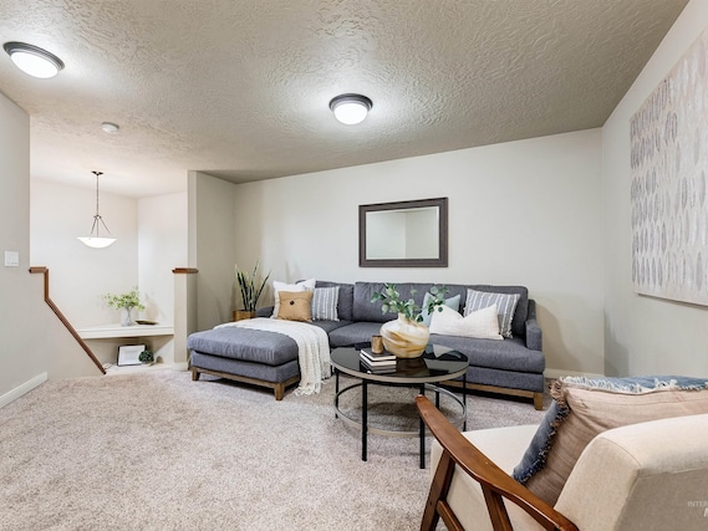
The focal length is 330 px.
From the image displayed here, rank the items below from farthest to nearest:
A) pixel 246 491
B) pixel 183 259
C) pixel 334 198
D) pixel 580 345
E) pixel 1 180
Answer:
pixel 183 259, pixel 334 198, pixel 580 345, pixel 1 180, pixel 246 491

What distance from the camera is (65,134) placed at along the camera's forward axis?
10.4 ft

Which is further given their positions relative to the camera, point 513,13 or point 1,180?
point 1,180

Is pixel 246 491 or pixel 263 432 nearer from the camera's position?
pixel 246 491

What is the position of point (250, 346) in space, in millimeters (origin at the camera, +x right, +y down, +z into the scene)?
(-885, 692, 2836)

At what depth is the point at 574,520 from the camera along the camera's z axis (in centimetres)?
68

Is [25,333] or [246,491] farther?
[25,333]

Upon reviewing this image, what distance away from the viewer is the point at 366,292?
3862 mm

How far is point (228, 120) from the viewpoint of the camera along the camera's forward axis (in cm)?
286

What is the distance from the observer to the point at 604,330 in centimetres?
310

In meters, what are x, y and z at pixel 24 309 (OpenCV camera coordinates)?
(-2.83, 0.37, 2.82)

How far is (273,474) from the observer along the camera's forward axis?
1.74 m

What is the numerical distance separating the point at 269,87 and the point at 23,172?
231 cm

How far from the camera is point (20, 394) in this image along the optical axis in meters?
2.71

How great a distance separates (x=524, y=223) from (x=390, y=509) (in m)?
2.90

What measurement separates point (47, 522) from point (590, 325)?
3970 millimetres

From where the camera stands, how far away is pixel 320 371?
308cm

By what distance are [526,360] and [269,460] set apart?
1.93 meters

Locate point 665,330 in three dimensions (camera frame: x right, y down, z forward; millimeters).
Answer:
(1769, 368, 1920)

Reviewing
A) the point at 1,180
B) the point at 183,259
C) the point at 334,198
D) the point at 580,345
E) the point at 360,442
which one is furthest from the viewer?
the point at 183,259

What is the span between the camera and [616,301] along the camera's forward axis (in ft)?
8.97

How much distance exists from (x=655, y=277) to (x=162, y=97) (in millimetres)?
3507

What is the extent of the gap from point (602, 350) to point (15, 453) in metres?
4.44
